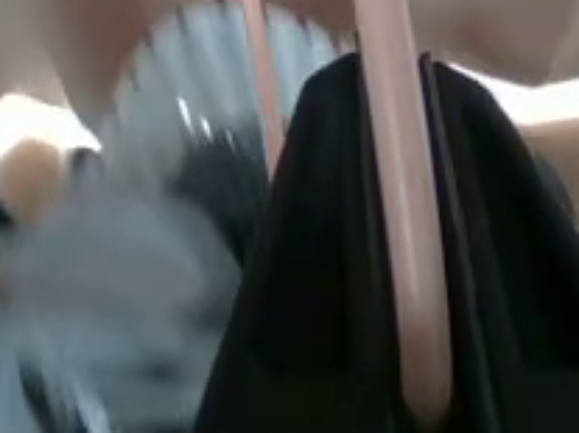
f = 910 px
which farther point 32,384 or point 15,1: point 15,1
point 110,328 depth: 59.0 cm
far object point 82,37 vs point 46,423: point 82,37
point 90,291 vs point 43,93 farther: point 43,93
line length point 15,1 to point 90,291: 41.1 cm
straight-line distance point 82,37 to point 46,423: 51.6 cm
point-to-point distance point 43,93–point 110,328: 54.4 cm
